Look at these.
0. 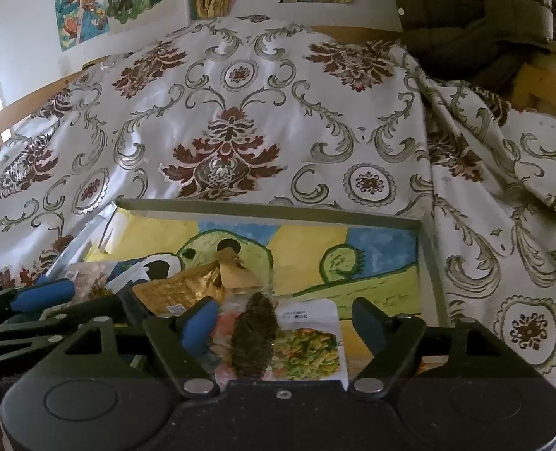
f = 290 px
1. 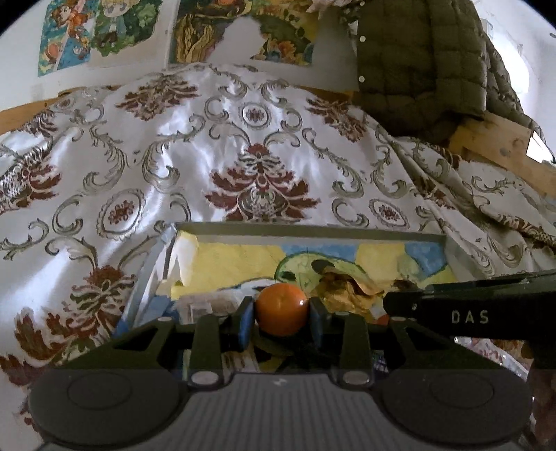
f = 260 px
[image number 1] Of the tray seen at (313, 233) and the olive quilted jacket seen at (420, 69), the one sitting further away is the olive quilted jacket.
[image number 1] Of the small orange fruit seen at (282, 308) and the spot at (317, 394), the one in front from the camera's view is the spot at (317, 394).
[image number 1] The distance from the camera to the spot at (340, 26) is 75.0 cm.
